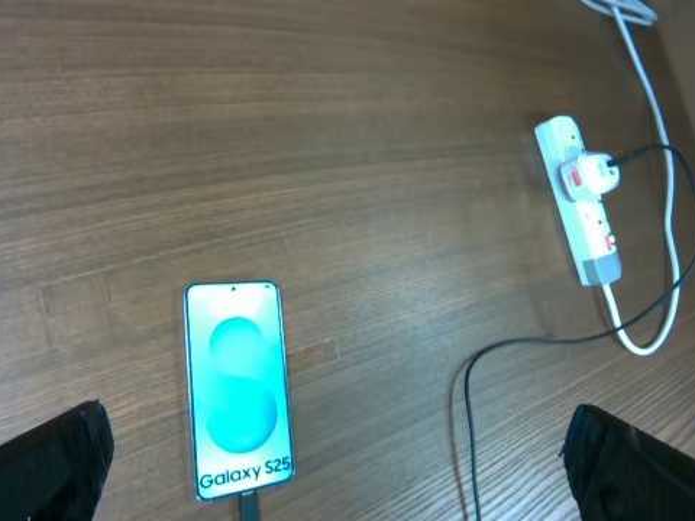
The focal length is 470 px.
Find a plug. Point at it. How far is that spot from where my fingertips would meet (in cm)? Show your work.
Where the fingertips would meet: pixel (340, 428), depth ≈ 9.5 cm
Plug: pixel (591, 178), depth ≈ 51.3 cm
Forward = object depth - fingertip depth = 51.3 - 9.5 = 41.8 cm
Right of the fingertips ≈ 27.1 cm
Down from the fingertips ≈ -12.5 cm
Distance = sqrt(forward^2 + right^2 + down^2) = sqrt(41.8^2 + 27.1^2 + (-12.5)^2) = 51.4 cm
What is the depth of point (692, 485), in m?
0.063
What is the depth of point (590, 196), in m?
0.523
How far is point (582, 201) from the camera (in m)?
0.543
